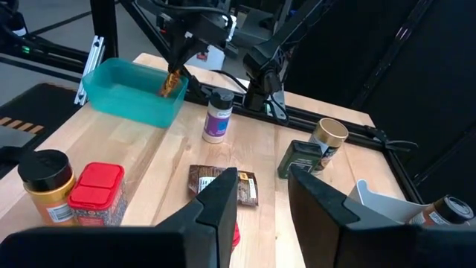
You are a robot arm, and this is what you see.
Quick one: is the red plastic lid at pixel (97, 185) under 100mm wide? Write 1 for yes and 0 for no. 1
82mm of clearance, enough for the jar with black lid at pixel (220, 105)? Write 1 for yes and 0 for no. 1
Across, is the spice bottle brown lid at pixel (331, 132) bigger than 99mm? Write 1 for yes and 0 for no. 0
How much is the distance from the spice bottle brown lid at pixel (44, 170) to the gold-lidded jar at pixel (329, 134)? 423mm.
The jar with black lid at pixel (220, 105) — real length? 117mm.
